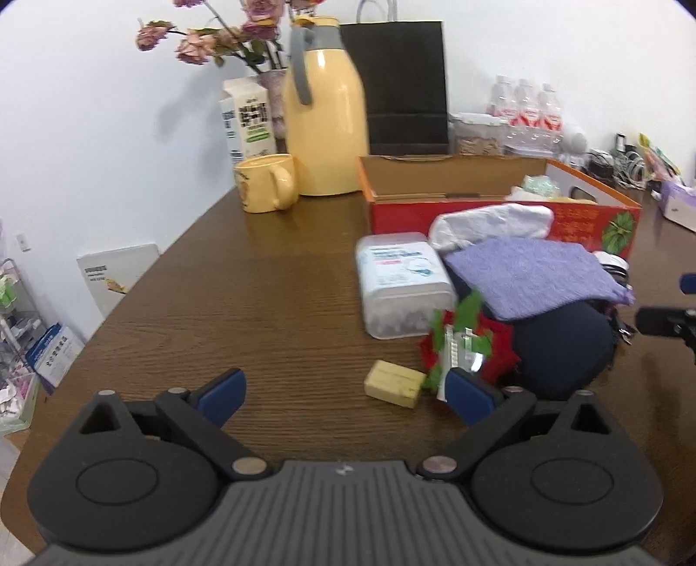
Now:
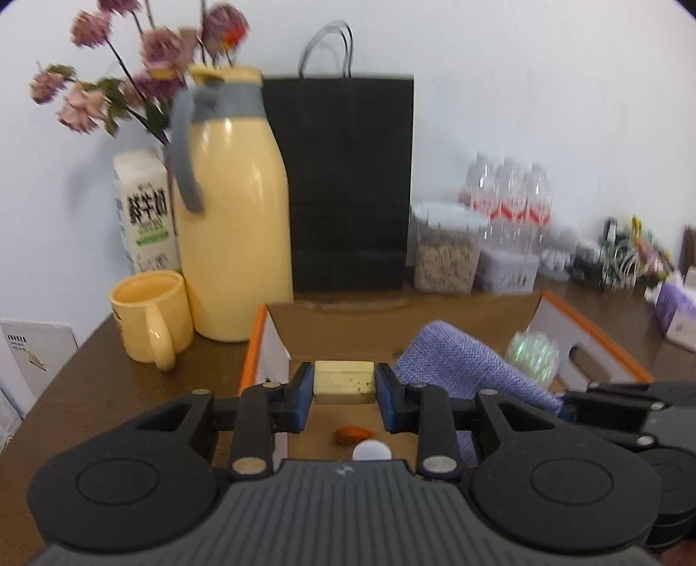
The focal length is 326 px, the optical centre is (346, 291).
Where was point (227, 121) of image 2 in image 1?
[320, 51]
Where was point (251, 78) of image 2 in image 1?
[332, 23]
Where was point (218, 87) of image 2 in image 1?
[312, 29]
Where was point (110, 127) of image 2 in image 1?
[218, 61]
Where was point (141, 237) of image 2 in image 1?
[249, 136]
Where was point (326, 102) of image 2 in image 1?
[381, 40]
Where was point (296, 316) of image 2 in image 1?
[380, 164]
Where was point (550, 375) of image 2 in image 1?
[553, 198]
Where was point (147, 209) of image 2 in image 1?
[253, 117]
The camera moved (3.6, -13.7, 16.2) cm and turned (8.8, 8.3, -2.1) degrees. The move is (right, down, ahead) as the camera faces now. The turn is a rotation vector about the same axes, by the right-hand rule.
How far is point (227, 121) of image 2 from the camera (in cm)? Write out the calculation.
Match in image 1: (320, 51)
Lens distortion: too large to triangulate
Depth ≈ 28.6 cm
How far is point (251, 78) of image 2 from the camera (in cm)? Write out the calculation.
Match in image 1: (332, 23)
Lens distortion: too large to triangulate
Depth ≈ 28.8 cm
